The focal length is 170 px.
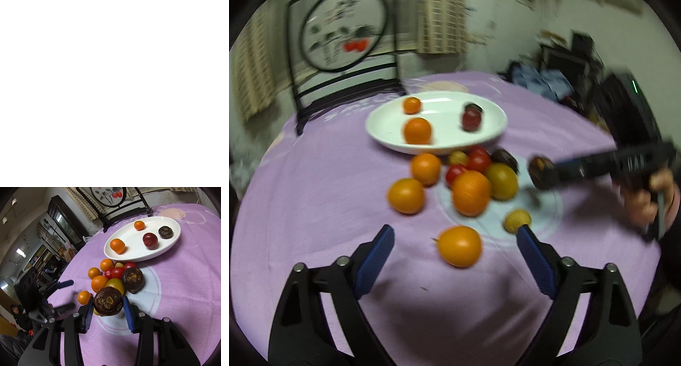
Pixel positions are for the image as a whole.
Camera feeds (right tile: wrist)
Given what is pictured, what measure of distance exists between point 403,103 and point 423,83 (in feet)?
0.843

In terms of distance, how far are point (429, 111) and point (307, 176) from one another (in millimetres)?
283

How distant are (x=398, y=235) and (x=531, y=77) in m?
1.343

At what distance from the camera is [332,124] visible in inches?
13.11

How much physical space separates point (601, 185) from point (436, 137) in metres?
0.294

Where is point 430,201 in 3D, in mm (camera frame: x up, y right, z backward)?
(-26, -27, -194)

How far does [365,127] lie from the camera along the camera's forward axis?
12.50 inches

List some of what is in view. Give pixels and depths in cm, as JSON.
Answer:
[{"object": "lone orange", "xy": [459, 246], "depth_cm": 12.7}]

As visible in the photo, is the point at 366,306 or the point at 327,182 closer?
the point at 366,306

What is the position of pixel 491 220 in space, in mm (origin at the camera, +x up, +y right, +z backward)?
(-44, 39, -175)

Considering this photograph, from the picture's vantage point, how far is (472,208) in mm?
163

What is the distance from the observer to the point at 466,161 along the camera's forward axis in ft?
0.724

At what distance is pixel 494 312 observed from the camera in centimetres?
10.7

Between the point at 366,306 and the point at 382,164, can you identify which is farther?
the point at 382,164

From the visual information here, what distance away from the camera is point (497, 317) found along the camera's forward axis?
10.3cm

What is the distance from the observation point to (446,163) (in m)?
0.242

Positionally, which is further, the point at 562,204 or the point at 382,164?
the point at 382,164

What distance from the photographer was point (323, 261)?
0.405 feet
